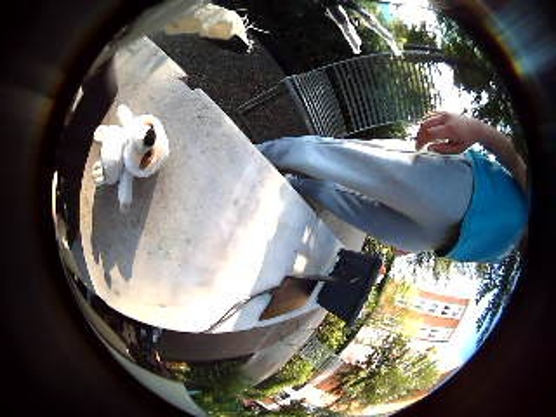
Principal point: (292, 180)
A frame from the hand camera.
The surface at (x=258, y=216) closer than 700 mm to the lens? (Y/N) Y
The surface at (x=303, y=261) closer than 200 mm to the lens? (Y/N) N
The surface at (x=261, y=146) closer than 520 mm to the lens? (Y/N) N
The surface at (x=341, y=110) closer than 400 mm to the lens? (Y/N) N
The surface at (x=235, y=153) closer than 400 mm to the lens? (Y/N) Y
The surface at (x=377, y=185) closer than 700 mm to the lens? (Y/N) Y
